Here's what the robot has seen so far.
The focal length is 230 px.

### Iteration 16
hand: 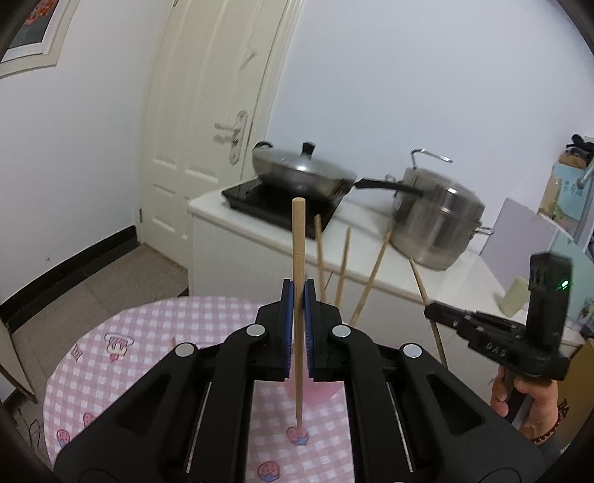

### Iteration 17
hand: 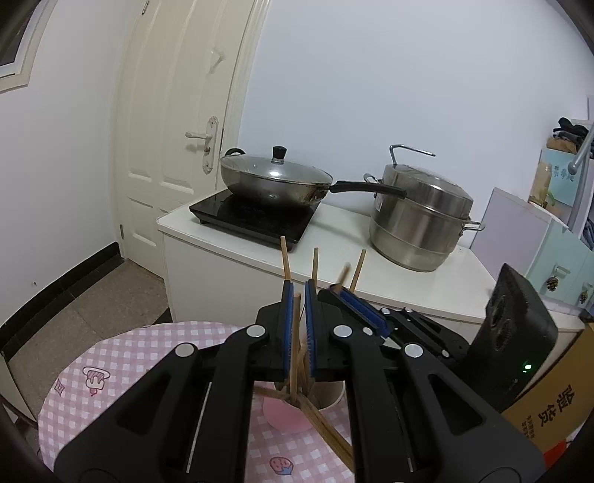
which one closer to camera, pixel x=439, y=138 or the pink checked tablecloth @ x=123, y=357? I'd say the pink checked tablecloth @ x=123, y=357.
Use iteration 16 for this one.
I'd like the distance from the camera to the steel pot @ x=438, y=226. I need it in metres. Roughly 0.509 m from the viewpoint.
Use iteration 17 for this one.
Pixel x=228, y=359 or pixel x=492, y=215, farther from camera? Pixel x=492, y=215 is further away.
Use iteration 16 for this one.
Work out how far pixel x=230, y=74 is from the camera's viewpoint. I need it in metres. Its depth is about 0.864 m.
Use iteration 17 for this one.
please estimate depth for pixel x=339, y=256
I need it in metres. Estimated at 0.545 m.
